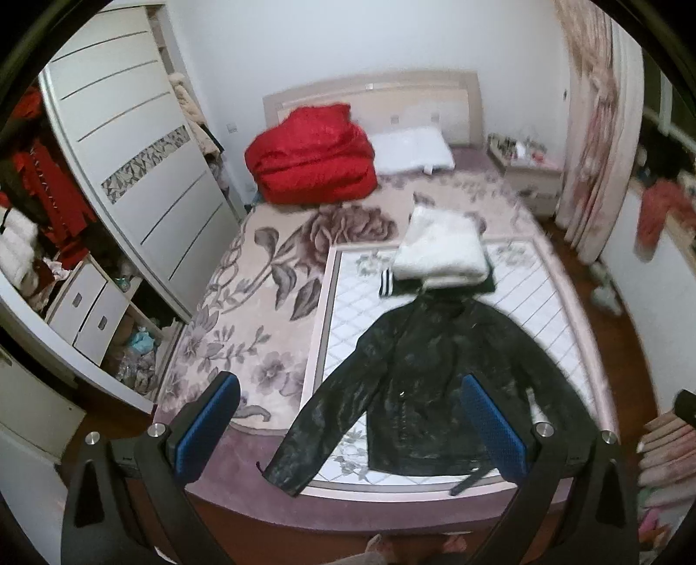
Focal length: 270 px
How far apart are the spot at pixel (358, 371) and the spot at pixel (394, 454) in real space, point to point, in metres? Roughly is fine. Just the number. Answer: 0.26
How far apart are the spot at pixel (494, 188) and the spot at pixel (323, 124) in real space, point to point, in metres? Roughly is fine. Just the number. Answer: 0.99
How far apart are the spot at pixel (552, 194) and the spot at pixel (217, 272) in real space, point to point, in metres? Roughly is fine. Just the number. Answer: 2.28
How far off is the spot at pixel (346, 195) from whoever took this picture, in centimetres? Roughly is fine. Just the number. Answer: 127
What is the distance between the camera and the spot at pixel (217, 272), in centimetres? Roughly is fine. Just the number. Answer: 116
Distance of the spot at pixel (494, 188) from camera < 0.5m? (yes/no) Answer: No
